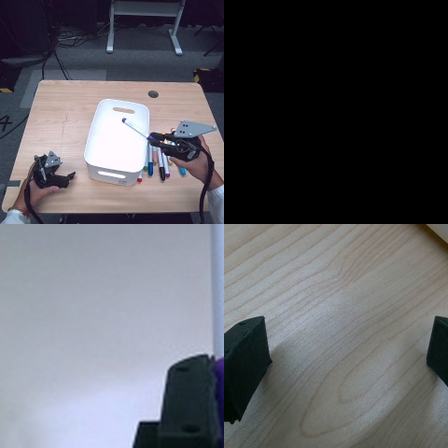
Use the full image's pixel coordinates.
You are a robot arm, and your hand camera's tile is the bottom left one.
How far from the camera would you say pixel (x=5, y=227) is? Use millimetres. 254 millimetres
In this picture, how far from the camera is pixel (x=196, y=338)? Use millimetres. 336 millimetres
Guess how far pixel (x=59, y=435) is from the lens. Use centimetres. 31.8 centimetres
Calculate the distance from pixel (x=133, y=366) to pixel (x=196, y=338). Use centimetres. 4.9 centimetres
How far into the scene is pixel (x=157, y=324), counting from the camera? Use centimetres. 31.9 centimetres
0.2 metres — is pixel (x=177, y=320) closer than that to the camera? no
